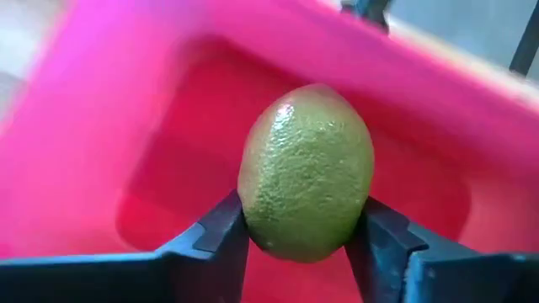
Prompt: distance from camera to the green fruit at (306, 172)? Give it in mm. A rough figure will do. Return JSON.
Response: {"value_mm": 77}

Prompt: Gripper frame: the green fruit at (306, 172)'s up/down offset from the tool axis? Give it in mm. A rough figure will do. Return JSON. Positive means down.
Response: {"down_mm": -23}

